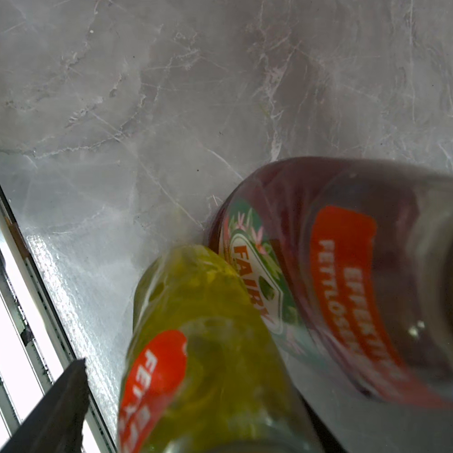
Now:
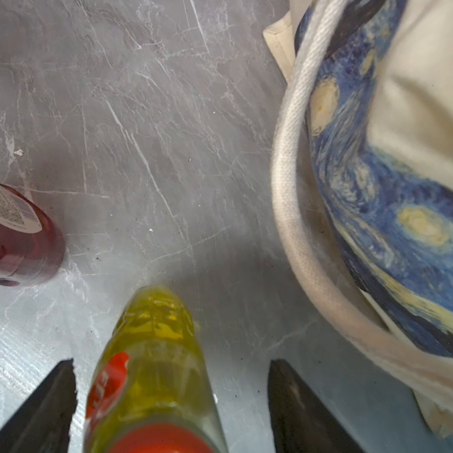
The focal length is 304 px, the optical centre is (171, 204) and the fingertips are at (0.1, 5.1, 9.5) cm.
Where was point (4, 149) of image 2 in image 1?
[267, 151]
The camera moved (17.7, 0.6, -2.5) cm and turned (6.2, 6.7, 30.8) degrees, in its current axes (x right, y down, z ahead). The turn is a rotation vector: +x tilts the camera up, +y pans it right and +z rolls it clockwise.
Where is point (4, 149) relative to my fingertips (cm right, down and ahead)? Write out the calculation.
Same point in image 1: (267, 151)
Lens distortion: small
Without the rotation = (267, 151) rotated by (-6.2, -6.7, -30.8) degrees = (199, 153)
Shift in x = 199 − 4 = 195 px
Pixels from centre = 199 − 171 = 28 px
Depth = (focal length × move right − pixels from centre × move ahead) ÷ shift = (304 × 17.7 − 28 × (-2.5)) ÷ 195 = (5380.8 − (-70)) ÷ 195 = 5450.8 ÷ 195 = 28.0 cm
Right of the camera ≈ -15.4 cm
Down from the camera ≈ -4.6 cm
From the fingertips = (right, down, depth) − fingertips = (-15.4, -4.6, 28.0) − (0.1, 5.1, 9.5) = (-15.5, -9.7, 18.5) cm
Between the fingers? no
